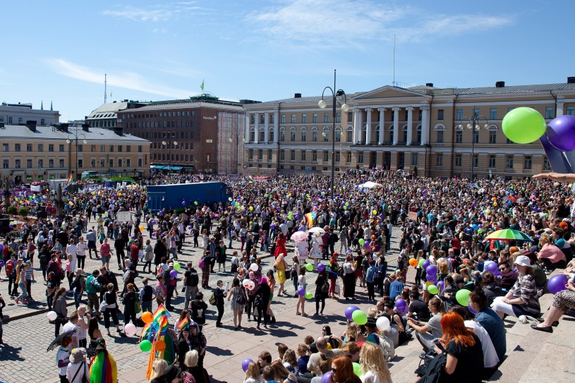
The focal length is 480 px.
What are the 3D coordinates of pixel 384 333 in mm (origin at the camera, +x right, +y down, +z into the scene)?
(1712, 2522, 8761)

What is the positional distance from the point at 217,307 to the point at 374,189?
2794 cm

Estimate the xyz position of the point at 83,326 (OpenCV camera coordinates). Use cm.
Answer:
(-403, 266, 934)

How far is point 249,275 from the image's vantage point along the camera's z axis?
41.5ft

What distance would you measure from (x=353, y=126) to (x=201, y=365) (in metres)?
69.9

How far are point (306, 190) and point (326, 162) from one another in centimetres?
3727

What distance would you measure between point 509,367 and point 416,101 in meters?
65.4

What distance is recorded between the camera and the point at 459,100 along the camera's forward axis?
217ft

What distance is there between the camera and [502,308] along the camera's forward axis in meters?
8.46

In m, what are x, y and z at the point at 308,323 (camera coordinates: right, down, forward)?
(0.54, 3.45, 12.75)

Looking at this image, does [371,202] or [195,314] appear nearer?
[195,314]

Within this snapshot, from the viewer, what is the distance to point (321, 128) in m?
78.8

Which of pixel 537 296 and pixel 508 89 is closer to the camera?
pixel 537 296

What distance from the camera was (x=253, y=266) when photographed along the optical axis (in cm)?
1277

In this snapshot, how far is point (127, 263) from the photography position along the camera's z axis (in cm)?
1529

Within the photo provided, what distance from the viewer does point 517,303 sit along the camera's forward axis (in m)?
8.92

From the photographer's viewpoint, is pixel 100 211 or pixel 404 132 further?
pixel 404 132

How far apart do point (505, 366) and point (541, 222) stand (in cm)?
1510

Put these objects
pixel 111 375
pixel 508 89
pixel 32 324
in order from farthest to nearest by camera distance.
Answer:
pixel 508 89
pixel 32 324
pixel 111 375

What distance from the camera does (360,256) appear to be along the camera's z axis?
16.0 metres

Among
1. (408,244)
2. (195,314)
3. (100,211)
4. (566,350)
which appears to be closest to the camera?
(566,350)

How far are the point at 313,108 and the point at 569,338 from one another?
74.7 m

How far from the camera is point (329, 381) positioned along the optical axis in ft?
18.9
